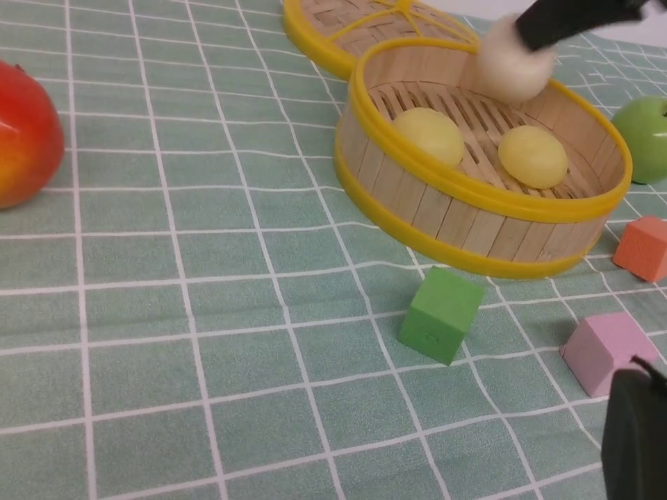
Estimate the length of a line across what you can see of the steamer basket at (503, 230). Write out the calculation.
True size ≈ 19.6 cm
Opposite edges: (345, 106), (608, 218)
Apparent size = √((608 - 345)² + (218 - 106)²) = 286 px
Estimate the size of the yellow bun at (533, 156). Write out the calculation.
True size ≈ 5.6 cm
Opposite edges: (501, 140), (566, 173)
Apparent size = √((566 - 501)² + (173 - 140)²) = 73 px
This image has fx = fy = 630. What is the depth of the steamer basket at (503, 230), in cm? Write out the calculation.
Depth = focal length × true size / apparent size = 630 × 19.6 / 286 = 43.2 cm
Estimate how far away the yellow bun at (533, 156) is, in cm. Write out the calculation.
Depth = focal length × true size / apparent size = 630 × 5.6 / 73 = 48.3 cm
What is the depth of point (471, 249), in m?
0.409
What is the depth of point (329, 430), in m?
0.297
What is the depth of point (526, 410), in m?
0.345
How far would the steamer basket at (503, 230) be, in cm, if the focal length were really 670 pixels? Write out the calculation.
Depth = focal length × true size / apparent size = 670 × 19.6 / 286 = 45.9 cm
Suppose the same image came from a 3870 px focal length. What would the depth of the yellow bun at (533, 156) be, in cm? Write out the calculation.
Depth = focal length × true size / apparent size = 3870 × 5.6 / 73 = 296.9 cm
